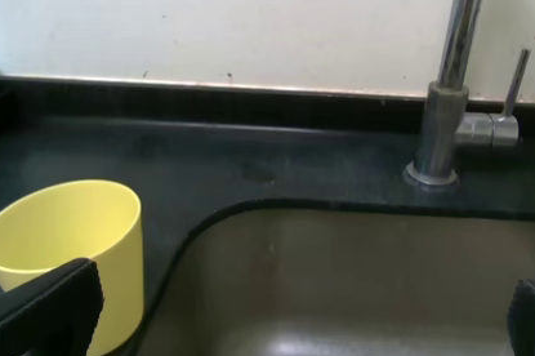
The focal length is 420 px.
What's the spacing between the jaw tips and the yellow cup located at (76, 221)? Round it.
0.21 meters
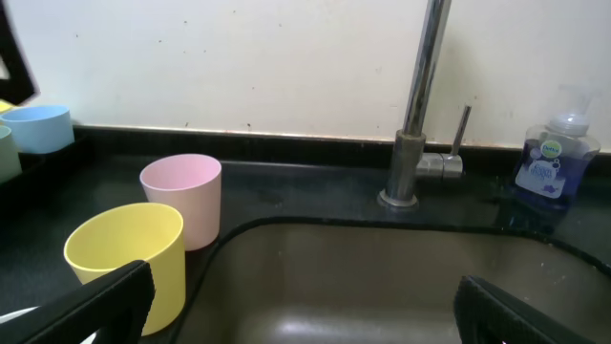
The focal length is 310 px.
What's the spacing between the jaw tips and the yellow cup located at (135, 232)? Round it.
0.21 meters
